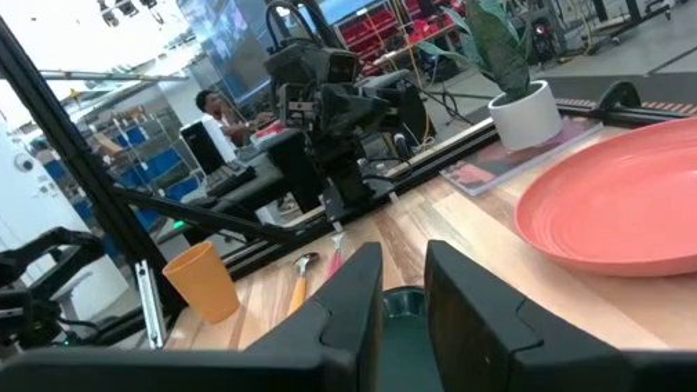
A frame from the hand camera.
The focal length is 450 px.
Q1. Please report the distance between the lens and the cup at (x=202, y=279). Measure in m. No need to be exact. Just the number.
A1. 0.61

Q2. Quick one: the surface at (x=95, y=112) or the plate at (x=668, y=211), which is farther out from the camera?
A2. surface at (x=95, y=112)

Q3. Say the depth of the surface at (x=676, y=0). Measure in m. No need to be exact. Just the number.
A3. 4.35

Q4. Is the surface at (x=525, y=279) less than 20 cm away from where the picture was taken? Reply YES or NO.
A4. NO

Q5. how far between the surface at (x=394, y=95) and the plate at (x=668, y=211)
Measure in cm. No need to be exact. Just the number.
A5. 36

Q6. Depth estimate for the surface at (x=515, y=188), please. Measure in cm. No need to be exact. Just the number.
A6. 59

